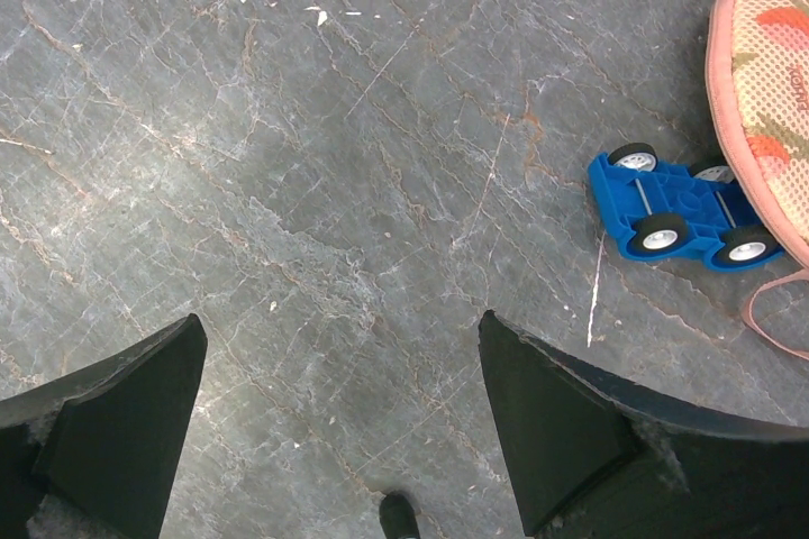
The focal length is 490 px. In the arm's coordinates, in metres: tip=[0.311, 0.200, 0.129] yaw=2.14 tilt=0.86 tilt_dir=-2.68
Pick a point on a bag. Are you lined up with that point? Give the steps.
Bag: pixel (766, 33)
Going straight down, the gripper lands at: (317, 295)
Offset right in the picture ≈ 0.214 m
Offset up in the picture ≈ 0.128 m
Picture right, in the arm's axes = (cos(yaw), sin(yaw)) = (cos(2.14), sin(2.14)) = (-0.539, 0.842)
Picture up, in the arm's axes = (-sin(yaw), cos(yaw)) = (-0.842, -0.539)
Move = offset right * picture right + offset up * picture up = 0.214 * (-0.539, 0.842) + 0.128 * (-0.842, -0.539) = (-0.223, 0.111) m
Target = tip + move = (0.311, 0.200) + (-0.223, 0.111) = (0.088, 0.311) m
Length of the move = sqrt((-0.223)^2 + 0.111^2) = 0.249 m
Lined up (within 0.02 m)? 0.249 >= 0.02, so no
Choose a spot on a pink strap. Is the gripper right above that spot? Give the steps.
Pink strap: pixel (802, 275)
Going straight down, the gripper lands at: (317, 295)
Offset right in the picture ≈ 0.248 m
Offset up in the picture ≈ 0.010 m
Picture right, in the arm's axes = (cos(yaw), sin(yaw)) = (cos(2.14), sin(2.14)) = (-0.539, 0.842)
Picture up, in the arm's axes = (-sin(yaw), cos(yaw)) = (-0.842, -0.539)
Move = offset right * picture right + offset up * picture up = 0.248 * (-0.539, 0.842) + 0.010 * (-0.842, -0.539) = (-0.142, 0.203) m
Target = tip + move = (0.311, 0.200) + (-0.142, 0.203) = (0.169, 0.403) m
Length of the move = sqrt((-0.142)^2 + 0.203^2) = 0.248 m
Lined up (within 0.02 m)? 0.248 >= 0.02, so no
